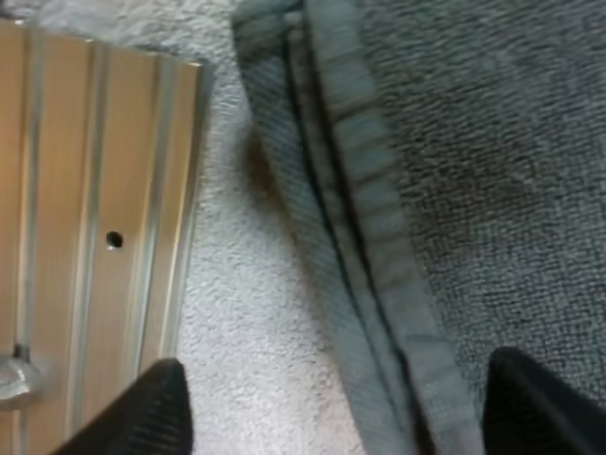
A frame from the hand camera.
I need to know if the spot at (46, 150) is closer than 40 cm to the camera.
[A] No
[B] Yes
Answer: [B]
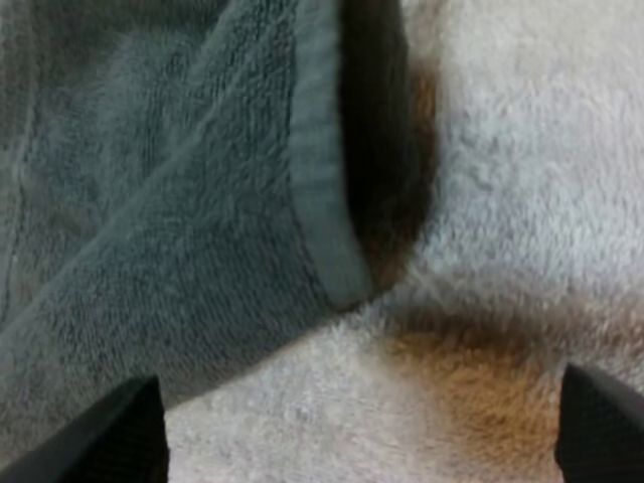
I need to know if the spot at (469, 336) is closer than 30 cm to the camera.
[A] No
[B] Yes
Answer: [B]
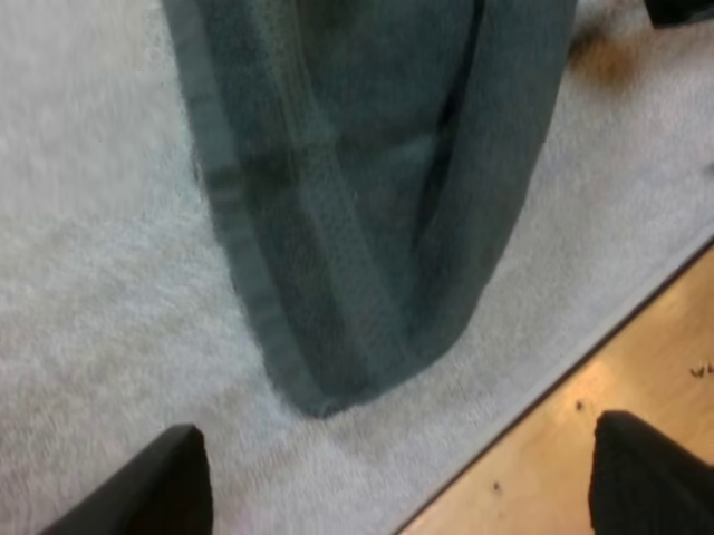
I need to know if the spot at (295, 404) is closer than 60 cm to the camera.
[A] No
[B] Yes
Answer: [B]
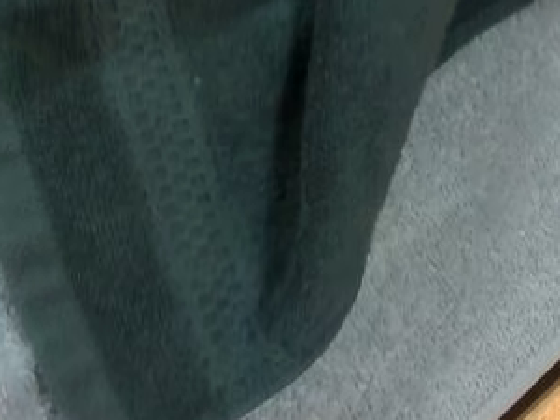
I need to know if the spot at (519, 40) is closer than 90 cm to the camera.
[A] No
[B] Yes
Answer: [B]
